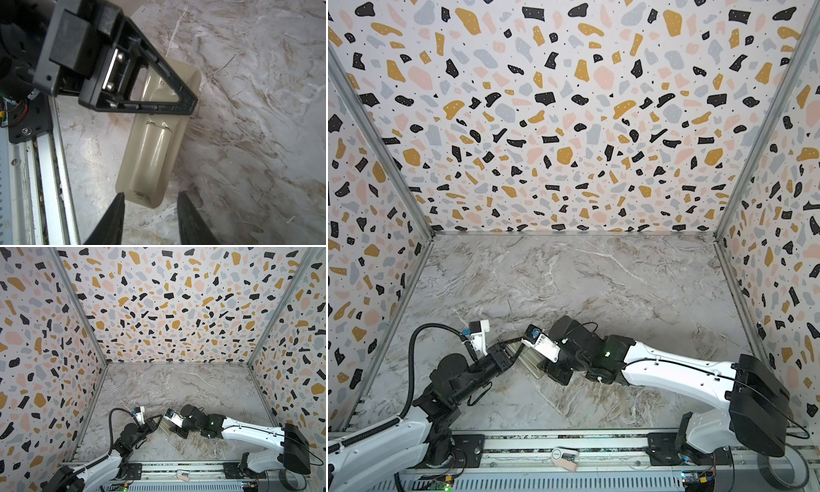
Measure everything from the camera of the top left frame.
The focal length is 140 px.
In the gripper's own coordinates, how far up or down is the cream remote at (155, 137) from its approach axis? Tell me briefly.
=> A correction of 2.0 cm up.
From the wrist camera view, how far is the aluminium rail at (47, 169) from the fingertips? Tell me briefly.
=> My estimate: 22.8 cm.
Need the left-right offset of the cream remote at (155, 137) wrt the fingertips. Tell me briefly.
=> For the cream remote at (155, 137): 0.5 cm to the right.
